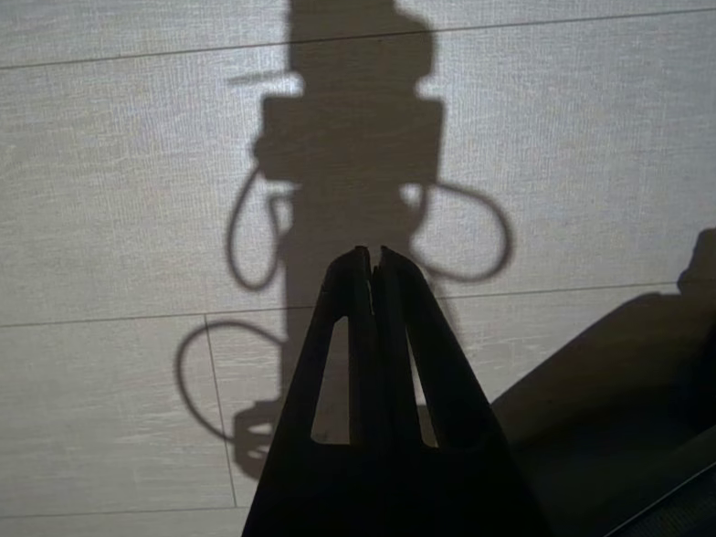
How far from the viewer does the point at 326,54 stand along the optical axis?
0.42 meters

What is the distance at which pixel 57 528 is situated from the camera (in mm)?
541

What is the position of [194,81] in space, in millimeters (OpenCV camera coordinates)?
(-116, -132, 420)

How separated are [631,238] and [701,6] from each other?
0.16 m

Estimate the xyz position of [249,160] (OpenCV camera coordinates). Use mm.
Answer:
(-81, -80, 439)

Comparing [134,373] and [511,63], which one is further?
[134,373]

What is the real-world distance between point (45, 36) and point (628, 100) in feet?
1.35

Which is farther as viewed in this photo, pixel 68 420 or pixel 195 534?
pixel 195 534

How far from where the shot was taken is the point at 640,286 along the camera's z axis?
0.49m

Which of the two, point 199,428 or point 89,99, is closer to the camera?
point 89,99

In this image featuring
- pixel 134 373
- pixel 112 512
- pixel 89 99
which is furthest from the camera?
pixel 112 512

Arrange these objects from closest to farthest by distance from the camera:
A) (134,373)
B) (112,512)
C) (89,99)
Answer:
(89,99)
(134,373)
(112,512)

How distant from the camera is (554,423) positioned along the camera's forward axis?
52.3cm

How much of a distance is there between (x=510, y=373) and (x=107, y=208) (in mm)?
352

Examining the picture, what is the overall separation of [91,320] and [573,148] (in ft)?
1.30

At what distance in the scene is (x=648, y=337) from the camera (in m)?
0.50

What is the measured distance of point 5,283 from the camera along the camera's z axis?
0.46 m

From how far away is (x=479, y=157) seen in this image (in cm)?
44.7

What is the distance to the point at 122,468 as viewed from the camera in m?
0.52

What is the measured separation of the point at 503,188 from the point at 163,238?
26.1cm

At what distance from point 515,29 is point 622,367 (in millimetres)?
285

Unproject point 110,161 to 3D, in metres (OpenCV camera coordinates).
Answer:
(-0.185, -0.080, 0.434)

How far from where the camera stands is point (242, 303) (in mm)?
475
